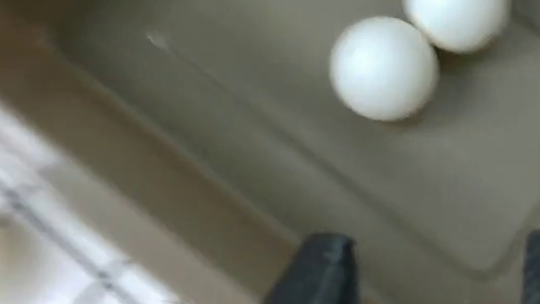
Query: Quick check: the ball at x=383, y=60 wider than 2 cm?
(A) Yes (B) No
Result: (A)
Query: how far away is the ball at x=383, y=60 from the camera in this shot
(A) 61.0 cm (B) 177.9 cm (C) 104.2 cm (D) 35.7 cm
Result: (D)
